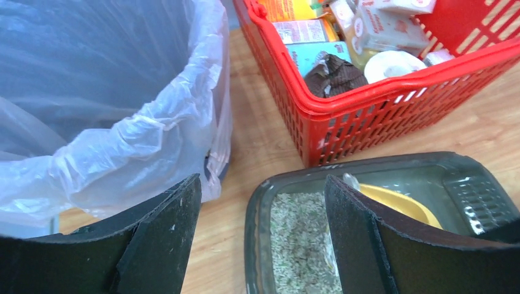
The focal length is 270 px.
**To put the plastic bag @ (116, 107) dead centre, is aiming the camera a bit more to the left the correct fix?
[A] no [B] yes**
[B]

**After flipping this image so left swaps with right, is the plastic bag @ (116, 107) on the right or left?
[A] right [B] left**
[A]

